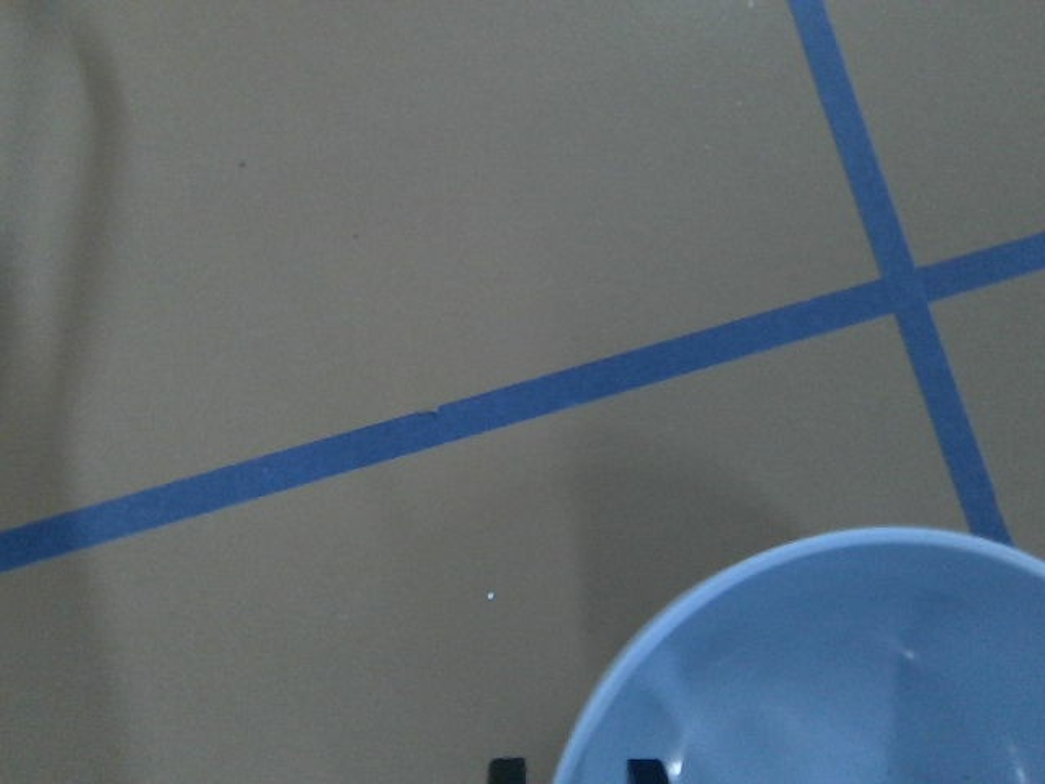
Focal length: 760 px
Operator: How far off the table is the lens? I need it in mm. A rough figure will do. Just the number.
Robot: 199
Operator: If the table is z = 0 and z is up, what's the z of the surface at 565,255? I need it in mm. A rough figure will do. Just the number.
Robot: 0
